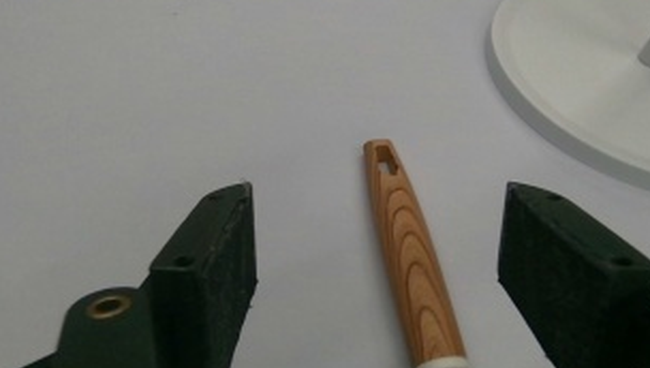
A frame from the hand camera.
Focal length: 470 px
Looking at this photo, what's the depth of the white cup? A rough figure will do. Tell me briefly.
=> No white cup in view, so I can't say.
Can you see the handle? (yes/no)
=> yes
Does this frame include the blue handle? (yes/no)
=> no
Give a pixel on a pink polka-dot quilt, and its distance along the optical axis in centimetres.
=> The camera can't see the pink polka-dot quilt from here.
